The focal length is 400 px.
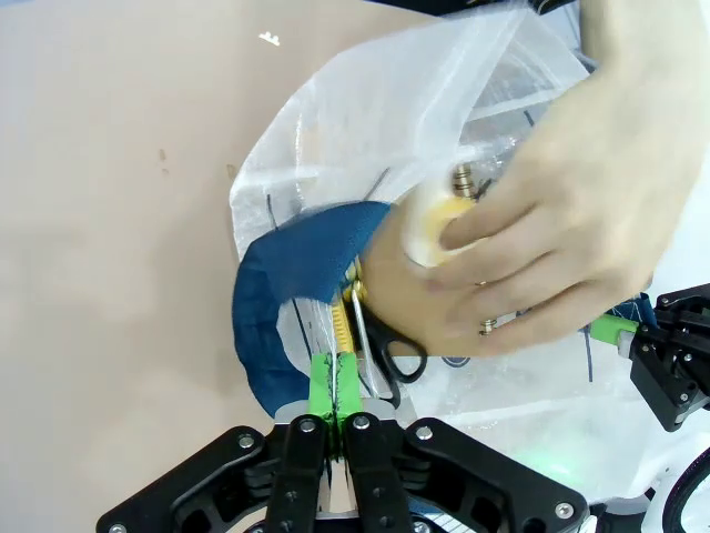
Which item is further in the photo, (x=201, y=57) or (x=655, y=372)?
(x=201, y=57)

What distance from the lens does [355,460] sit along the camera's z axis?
9.2 centimetres

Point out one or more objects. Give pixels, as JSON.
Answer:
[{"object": "navy strap", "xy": [291, 301]}]

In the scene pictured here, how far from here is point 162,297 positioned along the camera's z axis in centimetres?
28.7

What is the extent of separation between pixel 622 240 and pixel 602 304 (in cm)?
3.2

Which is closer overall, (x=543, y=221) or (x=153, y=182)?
(x=543, y=221)

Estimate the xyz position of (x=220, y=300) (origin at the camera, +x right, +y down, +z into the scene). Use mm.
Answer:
(-116, 11, 312)

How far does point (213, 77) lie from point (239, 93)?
0.093ft

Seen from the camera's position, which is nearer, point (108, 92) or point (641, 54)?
point (641, 54)

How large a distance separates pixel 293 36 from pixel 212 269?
0.240m

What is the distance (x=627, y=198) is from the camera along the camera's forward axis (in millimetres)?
133

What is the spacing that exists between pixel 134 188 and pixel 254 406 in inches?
8.13

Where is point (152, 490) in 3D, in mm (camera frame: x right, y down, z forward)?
(-51, 49, 80)

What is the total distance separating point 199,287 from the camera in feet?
0.993

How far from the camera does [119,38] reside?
253 mm

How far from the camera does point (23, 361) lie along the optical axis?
226 millimetres

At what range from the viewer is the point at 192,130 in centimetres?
29.6

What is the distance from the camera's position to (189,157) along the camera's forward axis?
29.5 cm
